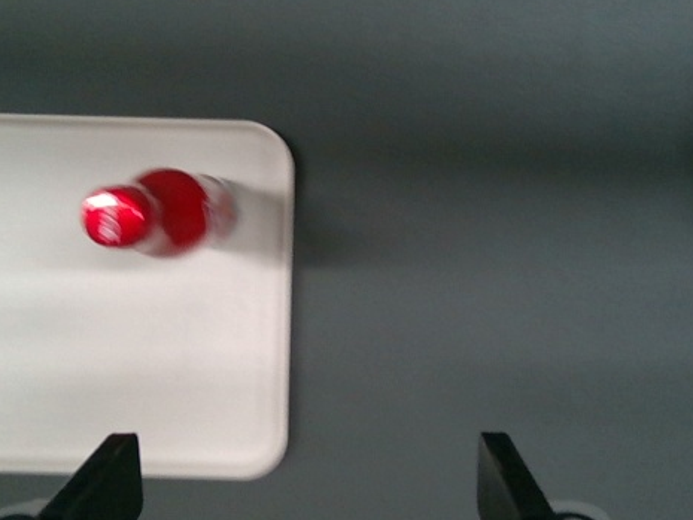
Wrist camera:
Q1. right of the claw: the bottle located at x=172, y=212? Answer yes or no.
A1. no

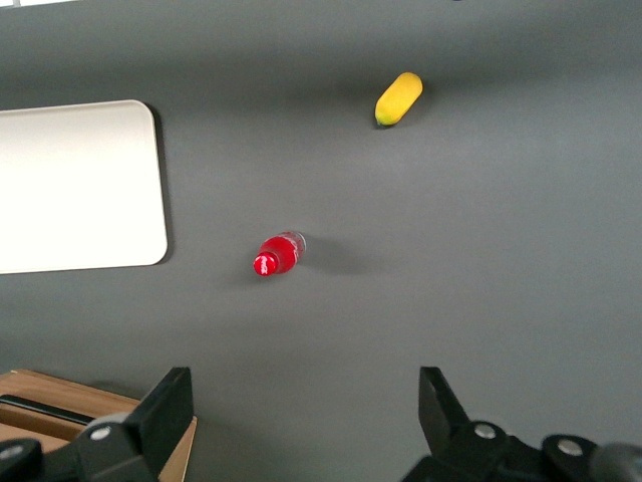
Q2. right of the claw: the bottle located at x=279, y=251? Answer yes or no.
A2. no

